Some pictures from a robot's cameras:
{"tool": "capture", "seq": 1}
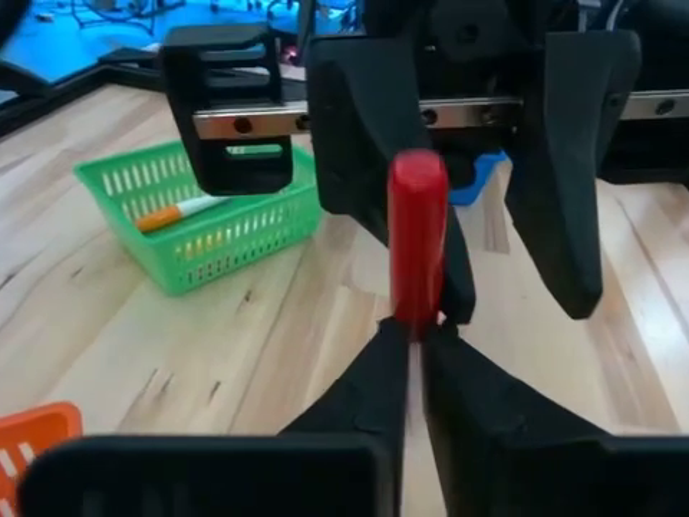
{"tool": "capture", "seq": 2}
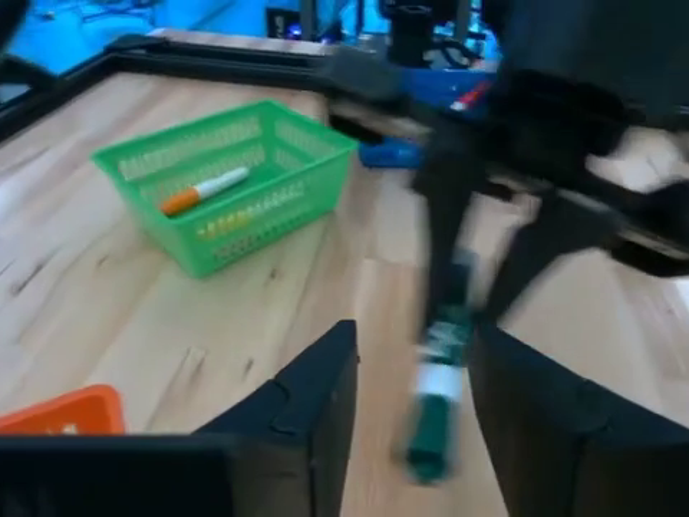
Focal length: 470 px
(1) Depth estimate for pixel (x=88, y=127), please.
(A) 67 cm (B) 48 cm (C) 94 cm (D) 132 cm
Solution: B
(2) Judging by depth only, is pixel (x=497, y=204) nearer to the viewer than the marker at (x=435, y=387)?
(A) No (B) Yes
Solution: A
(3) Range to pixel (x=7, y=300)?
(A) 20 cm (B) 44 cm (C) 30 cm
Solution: C
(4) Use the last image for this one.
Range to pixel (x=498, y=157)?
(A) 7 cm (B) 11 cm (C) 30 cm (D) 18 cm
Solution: D
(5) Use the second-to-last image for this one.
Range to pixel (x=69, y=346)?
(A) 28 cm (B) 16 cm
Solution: A
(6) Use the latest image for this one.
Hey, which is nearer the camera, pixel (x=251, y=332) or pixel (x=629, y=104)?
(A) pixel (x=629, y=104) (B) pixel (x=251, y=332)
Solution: A
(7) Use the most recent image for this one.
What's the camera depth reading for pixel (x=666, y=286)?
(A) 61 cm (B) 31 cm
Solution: B
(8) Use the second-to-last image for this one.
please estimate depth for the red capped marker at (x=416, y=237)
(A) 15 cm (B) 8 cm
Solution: B
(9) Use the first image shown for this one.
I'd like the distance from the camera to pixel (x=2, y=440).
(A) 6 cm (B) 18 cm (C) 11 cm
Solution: B
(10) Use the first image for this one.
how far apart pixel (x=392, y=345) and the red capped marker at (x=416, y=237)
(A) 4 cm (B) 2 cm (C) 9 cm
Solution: B
